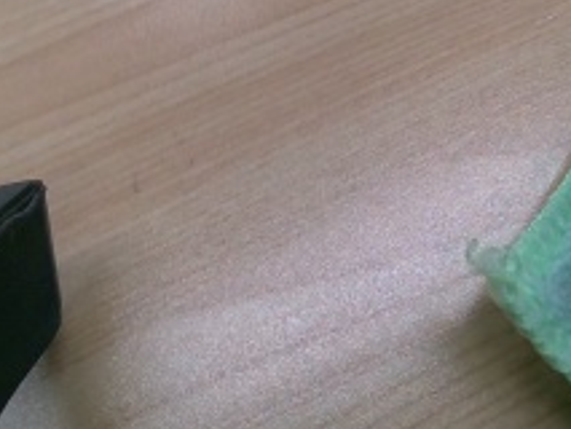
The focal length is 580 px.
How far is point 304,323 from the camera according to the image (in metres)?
0.10

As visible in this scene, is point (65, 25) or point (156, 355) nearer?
point (156, 355)

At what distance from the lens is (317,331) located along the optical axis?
0.10 m

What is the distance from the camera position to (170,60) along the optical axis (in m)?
0.12

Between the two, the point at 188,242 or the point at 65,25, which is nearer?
the point at 188,242

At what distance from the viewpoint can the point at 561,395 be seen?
3.53 inches

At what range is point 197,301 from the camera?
0.330 feet

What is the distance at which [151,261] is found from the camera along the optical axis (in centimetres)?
10.4

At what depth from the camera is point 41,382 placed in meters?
0.10

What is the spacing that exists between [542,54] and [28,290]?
106mm

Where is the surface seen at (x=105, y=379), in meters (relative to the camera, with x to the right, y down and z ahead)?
(-0.029, 0.027, 0.096)

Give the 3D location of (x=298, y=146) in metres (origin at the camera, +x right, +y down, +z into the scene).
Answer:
(0.003, -0.013, 0.112)

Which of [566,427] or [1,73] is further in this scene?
[1,73]

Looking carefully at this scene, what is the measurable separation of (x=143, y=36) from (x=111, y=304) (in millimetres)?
59

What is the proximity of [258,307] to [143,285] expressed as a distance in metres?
0.02

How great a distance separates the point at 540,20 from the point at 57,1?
0.346 ft

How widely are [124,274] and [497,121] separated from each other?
0.250 feet

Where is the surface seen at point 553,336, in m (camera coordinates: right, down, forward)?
(0.040, 0.018, 0.087)

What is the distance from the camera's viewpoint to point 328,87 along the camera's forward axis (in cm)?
11.8

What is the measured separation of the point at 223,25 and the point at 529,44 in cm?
6.5

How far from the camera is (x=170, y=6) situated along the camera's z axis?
12.8 cm
